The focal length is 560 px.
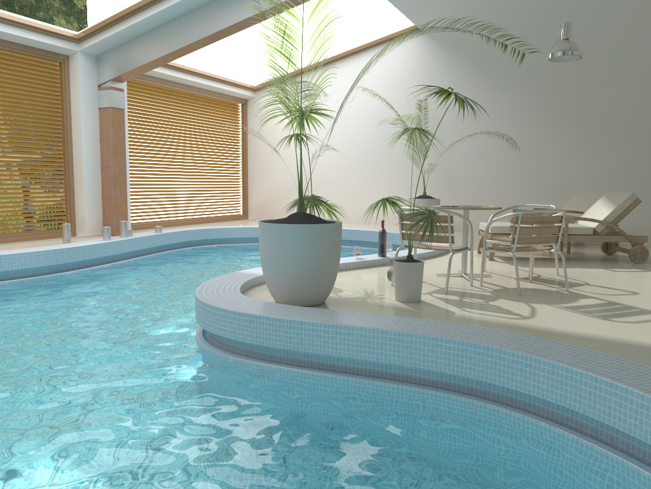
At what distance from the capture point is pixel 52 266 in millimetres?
7343

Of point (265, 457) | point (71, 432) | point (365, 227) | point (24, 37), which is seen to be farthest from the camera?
point (365, 227)

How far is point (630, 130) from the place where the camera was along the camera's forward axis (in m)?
10.6

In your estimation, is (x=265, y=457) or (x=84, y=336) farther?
(x=84, y=336)

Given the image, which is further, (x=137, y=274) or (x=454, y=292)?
(x=137, y=274)

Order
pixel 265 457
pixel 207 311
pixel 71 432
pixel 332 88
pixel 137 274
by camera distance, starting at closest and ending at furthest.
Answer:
pixel 265 457 → pixel 71 432 → pixel 207 311 → pixel 137 274 → pixel 332 88

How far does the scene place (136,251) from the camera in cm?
902

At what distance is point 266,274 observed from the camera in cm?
433

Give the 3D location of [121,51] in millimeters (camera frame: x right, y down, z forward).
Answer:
(-3373, -3184, 9333)

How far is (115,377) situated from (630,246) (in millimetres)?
8124

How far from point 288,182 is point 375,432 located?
11442 mm

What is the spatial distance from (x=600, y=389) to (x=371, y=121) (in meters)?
10.8

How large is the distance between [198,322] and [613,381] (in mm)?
2859

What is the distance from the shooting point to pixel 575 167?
36.4ft

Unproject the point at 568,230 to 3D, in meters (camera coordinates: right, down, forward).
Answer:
(2.99, -0.18, 6.94)

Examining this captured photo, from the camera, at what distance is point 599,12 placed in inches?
420

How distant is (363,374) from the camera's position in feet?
11.7

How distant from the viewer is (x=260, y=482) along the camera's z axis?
2.28 m

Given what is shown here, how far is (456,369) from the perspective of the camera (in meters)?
3.19

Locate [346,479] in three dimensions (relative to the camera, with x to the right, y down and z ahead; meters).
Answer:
(0.09, 0.96, 2.31)

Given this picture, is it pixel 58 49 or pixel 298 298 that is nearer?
pixel 298 298

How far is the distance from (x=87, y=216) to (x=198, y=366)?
6.80 metres

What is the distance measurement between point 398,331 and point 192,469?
145 cm
